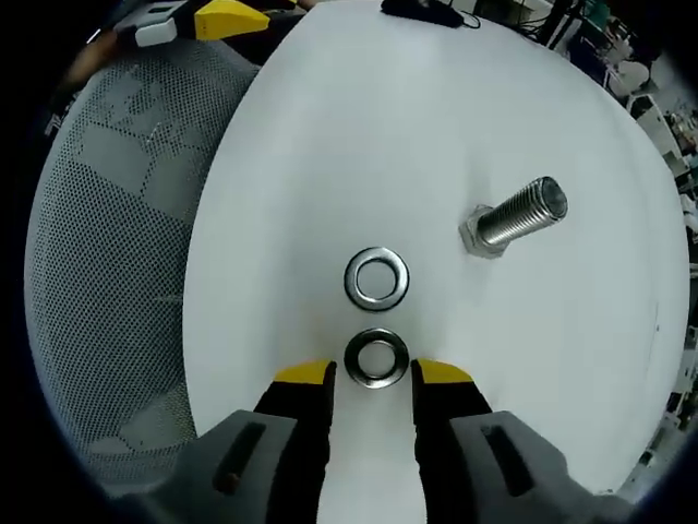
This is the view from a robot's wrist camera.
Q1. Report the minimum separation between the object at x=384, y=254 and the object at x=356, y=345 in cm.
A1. 1.0 cm

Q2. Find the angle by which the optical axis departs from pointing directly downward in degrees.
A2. 9°

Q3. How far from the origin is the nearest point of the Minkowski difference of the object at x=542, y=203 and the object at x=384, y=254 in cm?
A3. 3.5 cm

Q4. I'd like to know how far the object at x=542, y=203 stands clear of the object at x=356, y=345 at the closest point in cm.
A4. 6.2 cm

